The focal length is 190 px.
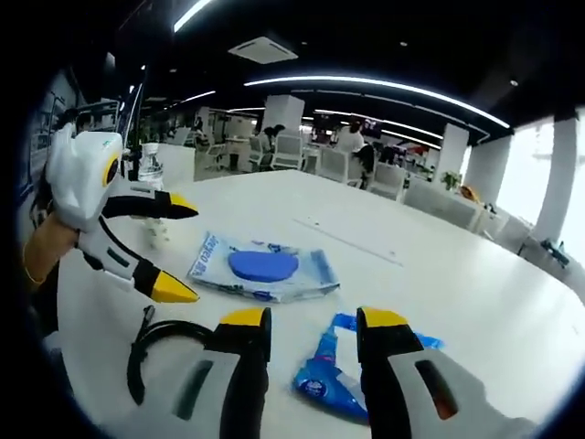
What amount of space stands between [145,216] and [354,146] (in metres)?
2.525

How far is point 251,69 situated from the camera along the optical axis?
3.184 m

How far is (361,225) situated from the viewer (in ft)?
1.713

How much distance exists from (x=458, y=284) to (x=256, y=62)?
446.9cm

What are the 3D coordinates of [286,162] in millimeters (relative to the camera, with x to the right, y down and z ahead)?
(-299, -879, 2750)

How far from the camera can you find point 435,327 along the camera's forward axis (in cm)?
21.3

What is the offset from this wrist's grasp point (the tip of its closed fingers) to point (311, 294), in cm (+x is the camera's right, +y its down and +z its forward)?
(-0.5, 4.5, 12.5)

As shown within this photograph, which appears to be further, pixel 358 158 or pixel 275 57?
pixel 275 57

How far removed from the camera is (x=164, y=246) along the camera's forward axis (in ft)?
0.899

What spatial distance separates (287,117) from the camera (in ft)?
13.837

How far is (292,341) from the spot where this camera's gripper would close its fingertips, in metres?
0.100

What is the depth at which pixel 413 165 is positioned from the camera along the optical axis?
164.62 inches

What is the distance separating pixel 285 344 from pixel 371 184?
2350 mm

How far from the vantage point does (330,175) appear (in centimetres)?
242.3

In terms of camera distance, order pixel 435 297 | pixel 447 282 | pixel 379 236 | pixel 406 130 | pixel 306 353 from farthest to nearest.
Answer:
pixel 406 130 → pixel 379 236 → pixel 447 282 → pixel 435 297 → pixel 306 353

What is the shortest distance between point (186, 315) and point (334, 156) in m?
2.392

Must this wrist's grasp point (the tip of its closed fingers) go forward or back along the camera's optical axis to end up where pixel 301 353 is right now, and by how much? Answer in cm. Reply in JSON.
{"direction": "forward", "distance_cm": 4.5}

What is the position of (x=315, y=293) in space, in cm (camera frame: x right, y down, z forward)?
(1.2, 9.8, 25.4)

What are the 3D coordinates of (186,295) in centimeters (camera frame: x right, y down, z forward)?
(-10.9, 6.6, 14.0)

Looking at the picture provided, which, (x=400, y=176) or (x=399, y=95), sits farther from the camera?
(x=399, y=95)

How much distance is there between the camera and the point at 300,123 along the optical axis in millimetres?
4473

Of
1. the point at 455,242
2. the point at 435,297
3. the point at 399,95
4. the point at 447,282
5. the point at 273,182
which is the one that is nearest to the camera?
the point at 435,297

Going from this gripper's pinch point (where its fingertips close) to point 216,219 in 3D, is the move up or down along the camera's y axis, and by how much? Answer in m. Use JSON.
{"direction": "up", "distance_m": 0.062}

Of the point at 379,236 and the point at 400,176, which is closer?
the point at 379,236

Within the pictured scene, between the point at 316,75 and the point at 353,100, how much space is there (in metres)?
1.386

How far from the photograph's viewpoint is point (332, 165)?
7.806ft

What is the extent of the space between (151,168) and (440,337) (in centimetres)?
55.0
